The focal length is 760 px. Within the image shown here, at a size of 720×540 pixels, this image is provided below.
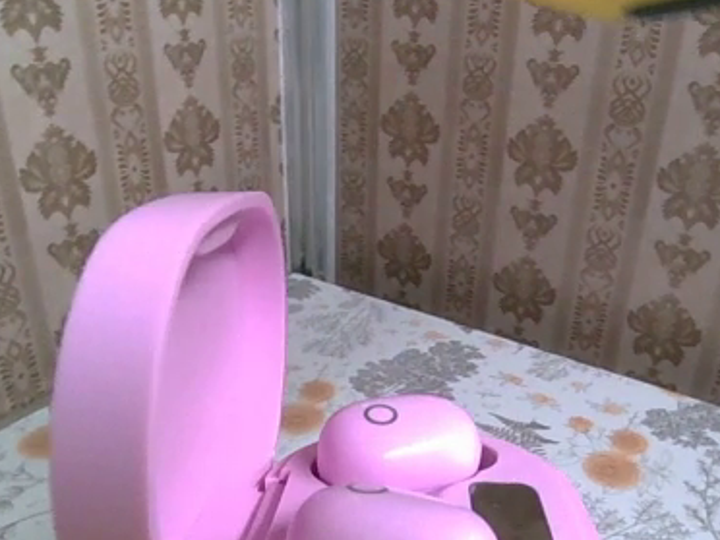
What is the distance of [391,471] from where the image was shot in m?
0.086

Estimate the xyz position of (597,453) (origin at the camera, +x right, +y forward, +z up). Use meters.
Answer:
(0.176, 0.541, -0.136)

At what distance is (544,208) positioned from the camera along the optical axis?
0.708 metres

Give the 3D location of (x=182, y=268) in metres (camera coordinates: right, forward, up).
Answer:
(-0.014, 0.061, 0.000)

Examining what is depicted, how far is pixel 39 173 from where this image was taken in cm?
59.5

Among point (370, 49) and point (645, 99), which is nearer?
point (645, 99)

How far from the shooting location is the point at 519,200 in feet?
2.363

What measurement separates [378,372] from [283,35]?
0.358m

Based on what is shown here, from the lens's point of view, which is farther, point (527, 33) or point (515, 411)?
point (527, 33)

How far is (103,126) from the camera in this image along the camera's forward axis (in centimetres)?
63.4

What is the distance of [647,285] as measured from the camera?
2.203ft

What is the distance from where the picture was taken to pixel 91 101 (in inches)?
24.44

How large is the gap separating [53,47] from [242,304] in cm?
55.3

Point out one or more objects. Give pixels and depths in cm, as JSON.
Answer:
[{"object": "pink charging case", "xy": [155, 422], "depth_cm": 5.4}]

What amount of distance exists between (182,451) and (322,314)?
2.160 ft

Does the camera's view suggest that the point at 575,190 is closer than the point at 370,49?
Yes

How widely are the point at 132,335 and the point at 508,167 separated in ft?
2.253

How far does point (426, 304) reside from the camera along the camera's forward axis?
2.718 ft
